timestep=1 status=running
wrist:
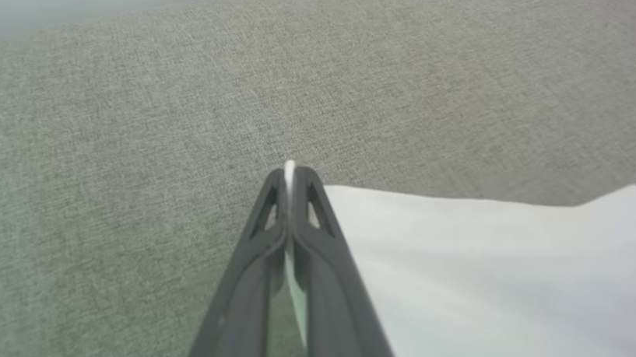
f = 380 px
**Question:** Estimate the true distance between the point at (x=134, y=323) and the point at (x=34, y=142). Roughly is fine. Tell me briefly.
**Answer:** Looks like 8 cm.

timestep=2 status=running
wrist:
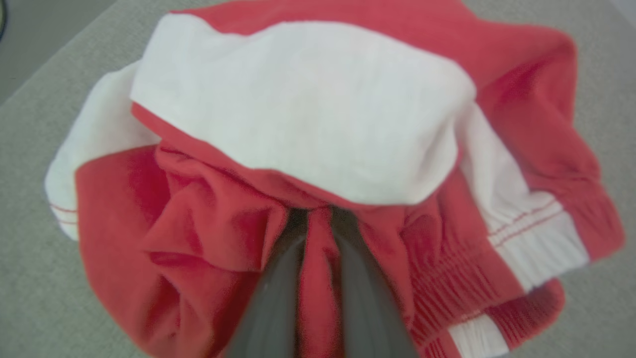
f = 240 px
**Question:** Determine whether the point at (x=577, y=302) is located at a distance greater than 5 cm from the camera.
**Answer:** yes

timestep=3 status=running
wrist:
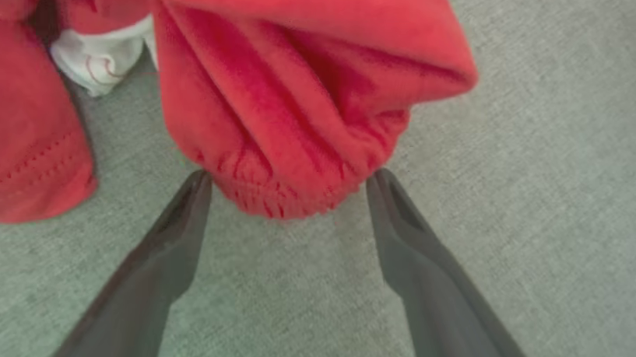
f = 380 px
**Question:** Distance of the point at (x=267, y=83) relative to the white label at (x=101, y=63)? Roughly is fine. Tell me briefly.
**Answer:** 5 cm

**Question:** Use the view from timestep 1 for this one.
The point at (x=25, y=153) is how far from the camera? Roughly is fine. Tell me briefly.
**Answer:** Around 12 cm.

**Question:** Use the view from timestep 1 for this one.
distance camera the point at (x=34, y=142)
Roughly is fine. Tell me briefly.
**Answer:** 12 cm.

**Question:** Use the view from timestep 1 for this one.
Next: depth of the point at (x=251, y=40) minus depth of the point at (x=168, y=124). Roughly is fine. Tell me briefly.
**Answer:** Looks like 4 cm.

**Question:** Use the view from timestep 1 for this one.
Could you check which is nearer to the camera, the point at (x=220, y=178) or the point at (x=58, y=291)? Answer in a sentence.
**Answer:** The point at (x=58, y=291) is closest.

